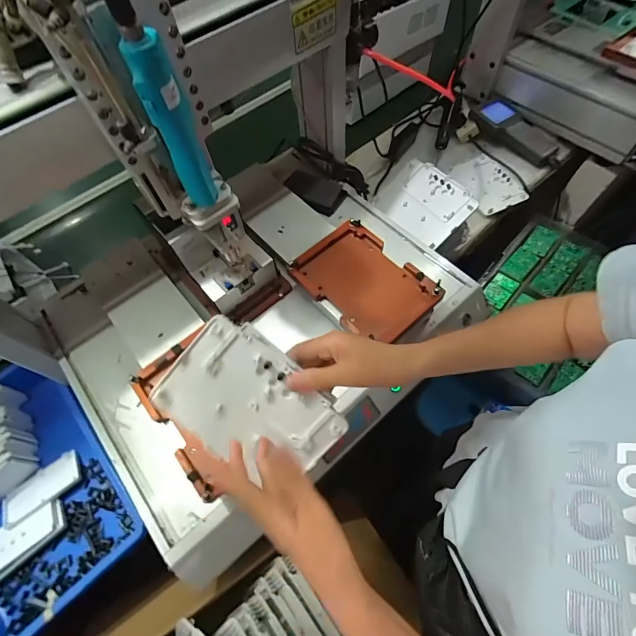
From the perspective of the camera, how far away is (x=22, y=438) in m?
0.67

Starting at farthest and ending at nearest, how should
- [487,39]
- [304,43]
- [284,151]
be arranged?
[487,39] > [284,151] > [304,43]

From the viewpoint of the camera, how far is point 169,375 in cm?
38.9

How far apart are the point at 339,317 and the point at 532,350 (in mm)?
277

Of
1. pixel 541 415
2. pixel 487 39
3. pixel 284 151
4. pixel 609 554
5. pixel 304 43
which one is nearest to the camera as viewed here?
pixel 609 554

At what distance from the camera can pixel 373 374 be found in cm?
36.7

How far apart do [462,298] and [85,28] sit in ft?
1.94

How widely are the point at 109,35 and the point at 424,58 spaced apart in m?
1.10

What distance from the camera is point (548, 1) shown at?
1.05m

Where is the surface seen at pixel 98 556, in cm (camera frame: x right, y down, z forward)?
(-36.7, 39.8, 59.2)

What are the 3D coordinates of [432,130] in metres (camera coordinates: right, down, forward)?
(0.323, -0.530, 1.000)

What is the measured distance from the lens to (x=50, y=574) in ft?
1.95

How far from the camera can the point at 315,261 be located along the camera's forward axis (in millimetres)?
615

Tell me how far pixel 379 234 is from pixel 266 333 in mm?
297

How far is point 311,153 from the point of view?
766mm

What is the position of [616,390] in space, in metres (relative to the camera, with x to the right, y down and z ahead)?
(0.195, 0.048, 0.231)

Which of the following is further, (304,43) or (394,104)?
(394,104)

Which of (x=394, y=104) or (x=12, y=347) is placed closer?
(x=12, y=347)

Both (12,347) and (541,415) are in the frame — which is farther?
(12,347)

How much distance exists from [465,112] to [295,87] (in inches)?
23.26

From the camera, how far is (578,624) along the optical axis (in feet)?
0.63

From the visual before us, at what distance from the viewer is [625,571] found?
0.19 m

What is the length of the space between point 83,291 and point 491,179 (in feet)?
3.18
